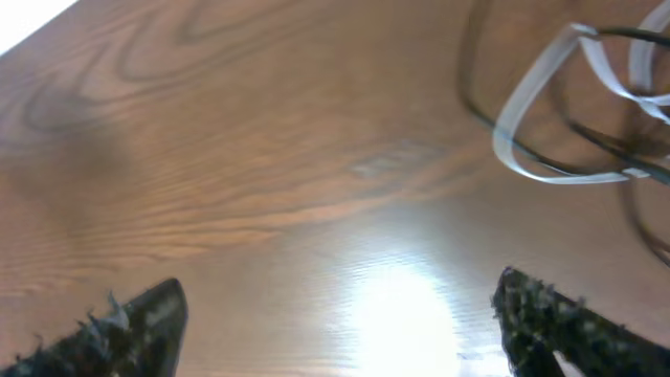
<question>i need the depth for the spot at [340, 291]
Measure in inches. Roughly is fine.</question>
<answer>Approximately 15 in</answer>
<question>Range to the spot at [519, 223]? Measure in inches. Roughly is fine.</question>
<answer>Approximately 12 in</answer>
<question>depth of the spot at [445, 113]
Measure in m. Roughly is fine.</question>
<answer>Approximately 0.30 m</answer>
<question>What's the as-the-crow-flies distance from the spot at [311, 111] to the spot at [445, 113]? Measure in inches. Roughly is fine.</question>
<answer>Approximately 5 in</answer>
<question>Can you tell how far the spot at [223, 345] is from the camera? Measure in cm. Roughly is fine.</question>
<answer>Approximately 44 cm</answer>
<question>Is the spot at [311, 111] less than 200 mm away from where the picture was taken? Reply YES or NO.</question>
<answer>NO</answer>
